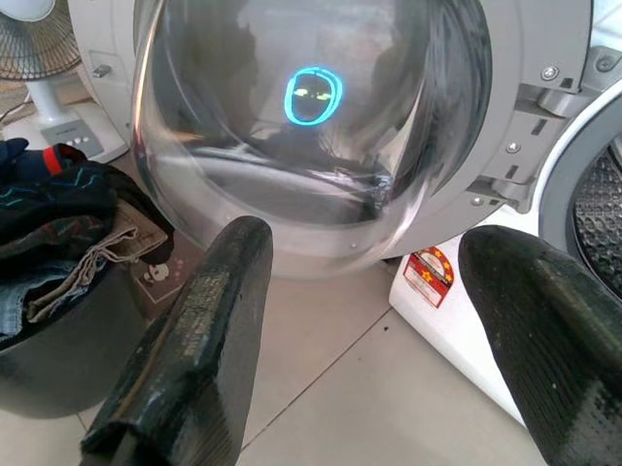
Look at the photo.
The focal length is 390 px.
farther from viewpoint pixel 408,346 vs pixel 568,247 ... Pixel 408,346.
farther from viewpoint pixel 569,189 vs pixel 229,349 ... Pixel 569,189.
farther from viewpoint pixel 482,64 vs pixel 427,231 ... Pixel 427,231.
lens-to-pixel 293,444 distance ... 584 millimetres.
